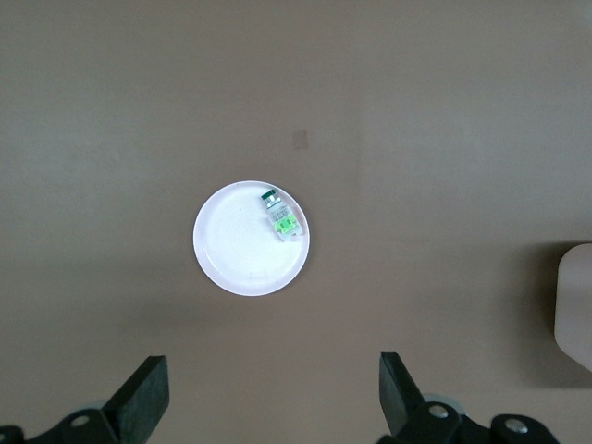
Distance of the plate @ (x=241, y=253) from the gripper fingertips (millimetres)? Reply in plain English.
433 millimetres.
